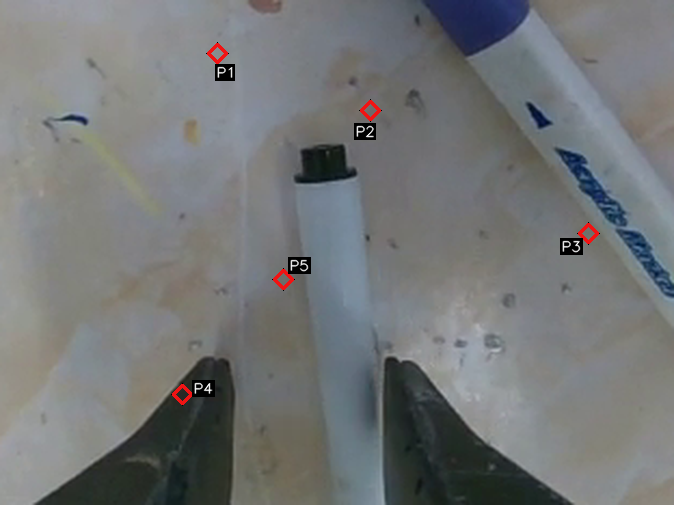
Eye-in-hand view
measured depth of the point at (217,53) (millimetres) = 144
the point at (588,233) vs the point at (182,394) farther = point at (588,233)
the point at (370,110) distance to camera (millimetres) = 149
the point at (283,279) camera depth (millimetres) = 152
